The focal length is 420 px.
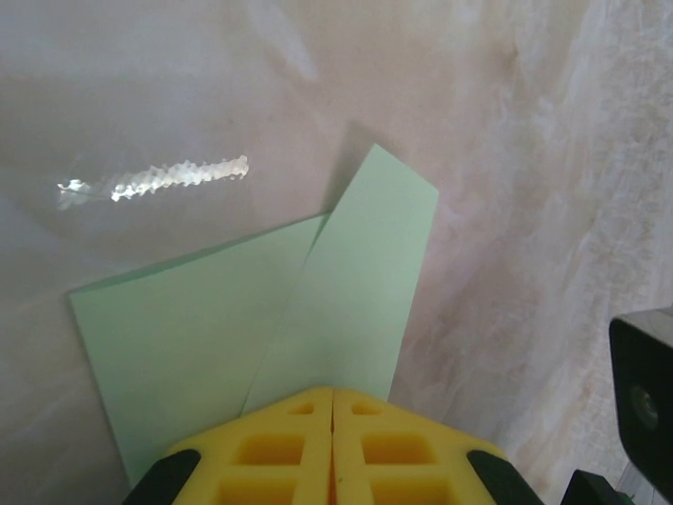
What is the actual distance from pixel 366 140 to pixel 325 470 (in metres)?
0.07

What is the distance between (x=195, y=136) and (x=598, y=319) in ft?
0.86

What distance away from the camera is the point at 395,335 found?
10.7 cm

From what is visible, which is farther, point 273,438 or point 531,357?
point 531,357

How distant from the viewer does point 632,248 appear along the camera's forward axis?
27.4 centimetres

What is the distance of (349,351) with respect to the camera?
96 millimetres

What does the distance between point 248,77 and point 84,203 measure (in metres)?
0.03

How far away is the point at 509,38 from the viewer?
0.12m

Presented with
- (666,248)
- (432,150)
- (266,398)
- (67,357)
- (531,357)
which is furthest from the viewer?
(666,248)

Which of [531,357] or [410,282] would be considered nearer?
[410,282]

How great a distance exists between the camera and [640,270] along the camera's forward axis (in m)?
0.30

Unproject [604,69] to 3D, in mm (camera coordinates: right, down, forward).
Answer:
(123, -83, 183)

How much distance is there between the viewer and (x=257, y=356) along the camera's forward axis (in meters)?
0.08

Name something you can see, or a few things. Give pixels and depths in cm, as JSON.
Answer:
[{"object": "paper", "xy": [200, 347], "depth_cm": 7.1}]

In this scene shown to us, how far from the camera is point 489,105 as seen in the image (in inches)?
4.80

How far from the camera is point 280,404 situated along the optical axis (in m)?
0.08

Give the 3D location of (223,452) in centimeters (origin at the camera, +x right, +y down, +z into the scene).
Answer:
(-1.6, 3.0, 6.3)

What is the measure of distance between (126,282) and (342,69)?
0.06 metres
